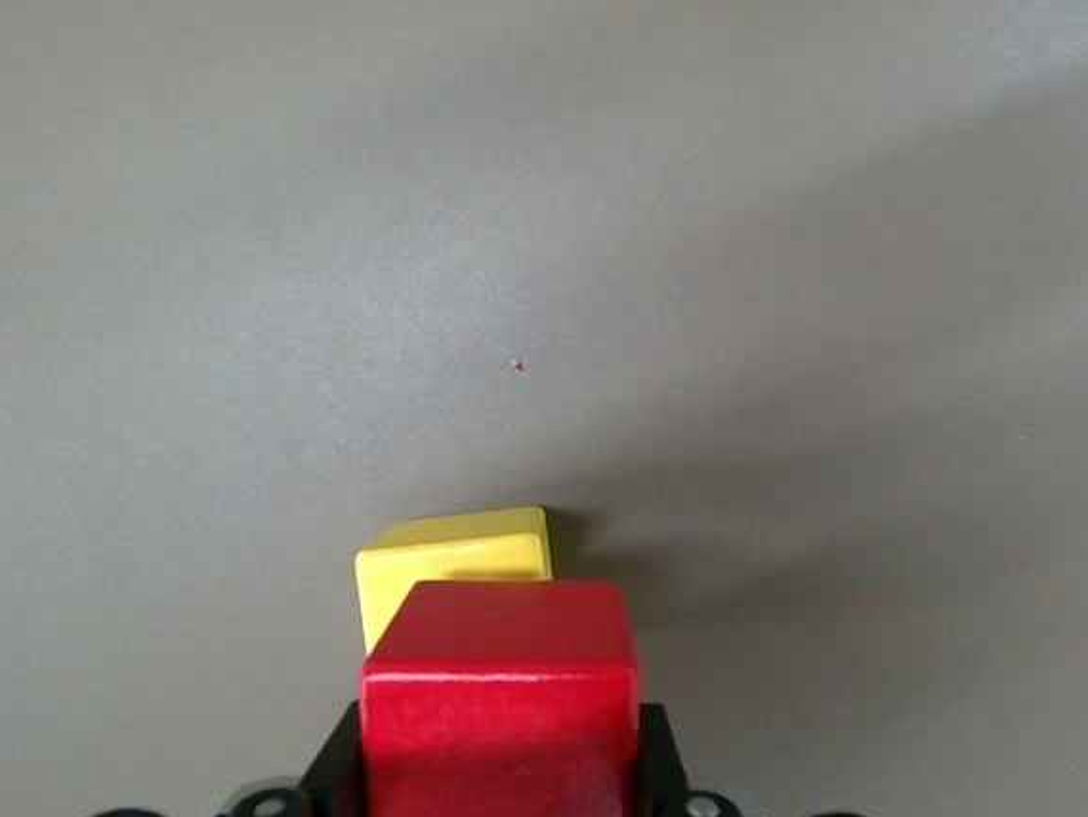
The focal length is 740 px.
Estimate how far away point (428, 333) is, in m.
0.229
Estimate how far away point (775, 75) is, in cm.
21.9
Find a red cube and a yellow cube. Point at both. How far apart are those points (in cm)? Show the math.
Red cube: at (497, 739), depth ≈ 13.2 cm
Yellow cube: at (457, 562), depth ≈ 19.1 cm
Offset in the image plane ≈ 2.8 cm
Depth offset = 19.1 - 13.2 = 5.9 cm
Straight-line distance = √(offset in the image plane² + depth offset²) = √(2.8² + 5.9²) = 6.5 cm
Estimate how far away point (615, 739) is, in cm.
13.2
